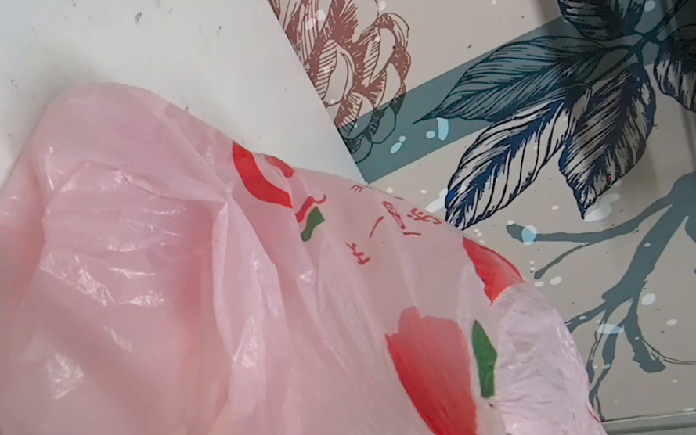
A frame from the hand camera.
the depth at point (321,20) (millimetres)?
I'd say 610mm.
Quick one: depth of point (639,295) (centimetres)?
The depth is 84.3cm.
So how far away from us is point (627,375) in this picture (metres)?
About 0.931m.
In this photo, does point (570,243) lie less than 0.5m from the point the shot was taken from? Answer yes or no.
no
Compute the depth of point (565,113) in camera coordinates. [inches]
Approximately 27.1in.
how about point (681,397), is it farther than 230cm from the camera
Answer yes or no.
no
